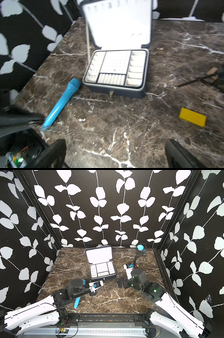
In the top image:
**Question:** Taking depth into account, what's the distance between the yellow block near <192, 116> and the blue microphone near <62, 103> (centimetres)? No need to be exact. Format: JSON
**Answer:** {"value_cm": 47}

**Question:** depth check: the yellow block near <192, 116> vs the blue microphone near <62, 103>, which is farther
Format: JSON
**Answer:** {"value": "blue microphone"}

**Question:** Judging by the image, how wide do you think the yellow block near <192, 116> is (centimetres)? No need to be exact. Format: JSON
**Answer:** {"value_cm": 3}

